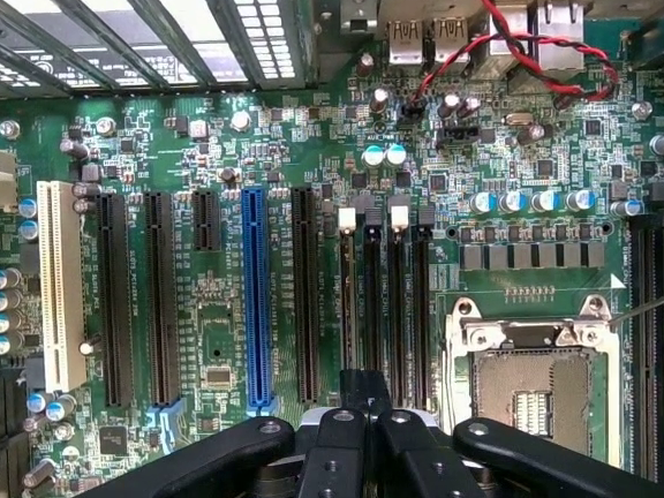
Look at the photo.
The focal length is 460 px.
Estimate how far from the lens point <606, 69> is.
192 mm
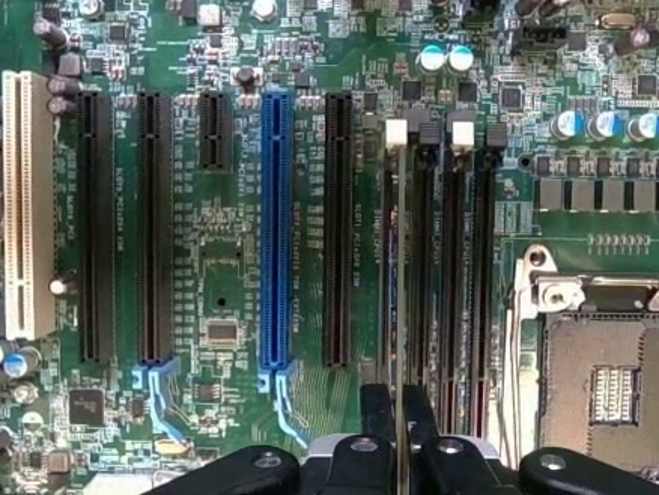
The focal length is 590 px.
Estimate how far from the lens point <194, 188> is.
203 mm
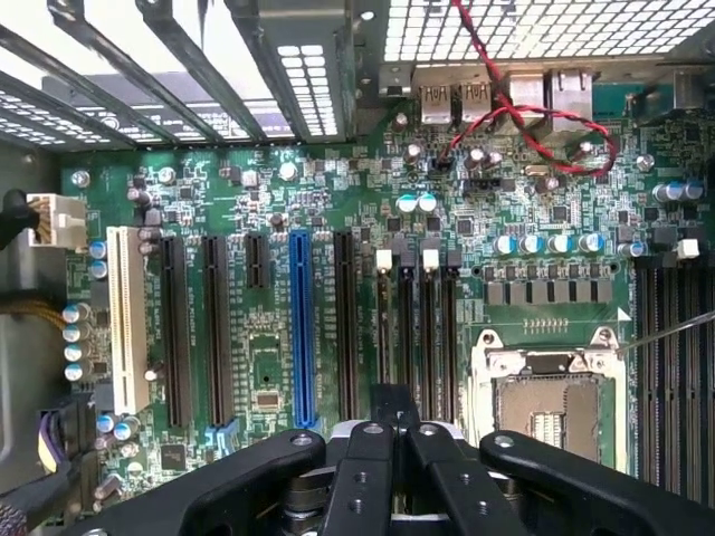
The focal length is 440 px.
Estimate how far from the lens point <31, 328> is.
196 mm
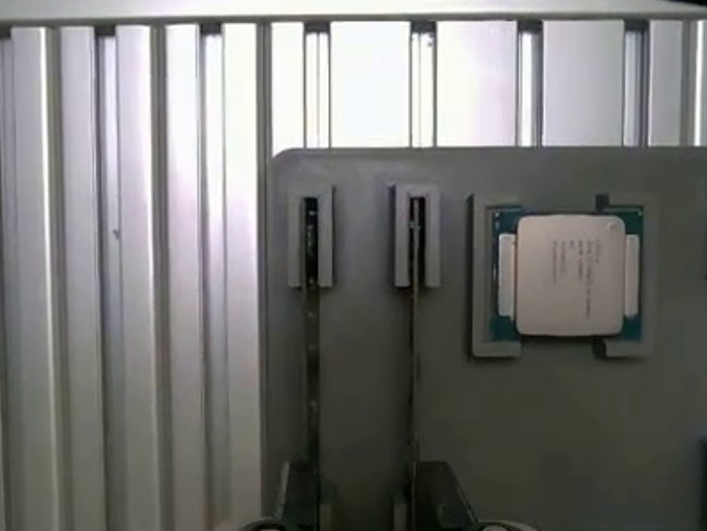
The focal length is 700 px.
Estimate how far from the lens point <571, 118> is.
265 mm
